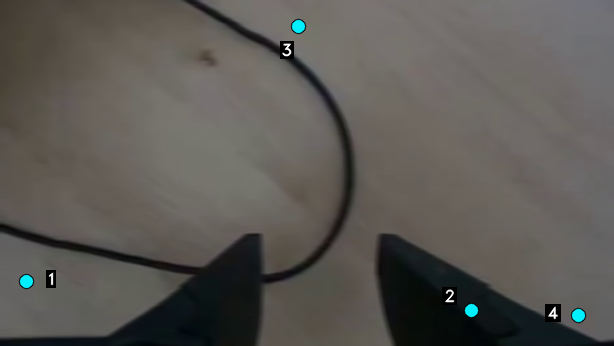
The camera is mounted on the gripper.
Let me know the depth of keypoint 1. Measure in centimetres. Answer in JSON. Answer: {"estimate_cm": 12.5}
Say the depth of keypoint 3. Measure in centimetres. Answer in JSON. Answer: {"estimate_cm": 12.7}
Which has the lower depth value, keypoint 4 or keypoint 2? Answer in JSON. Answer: {"estimate": "keypoint 2"}
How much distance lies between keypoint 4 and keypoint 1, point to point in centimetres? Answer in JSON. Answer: {"estimate_cm": 16.1}
